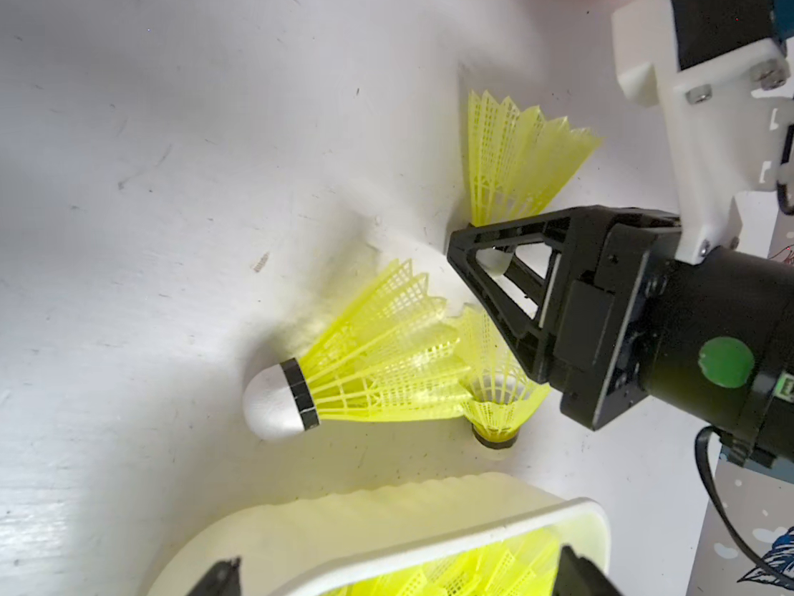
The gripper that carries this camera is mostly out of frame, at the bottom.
(1) Is the gripper's aim off the shuttlecock at (380, 367) by no more than 0.03 m? Reply YES or NO.
Solution: YES
(2) how far in front of the tool tip is the shuttlecock at (380, 367), along the approach
Measure in meters.
Solution: 0.090 m
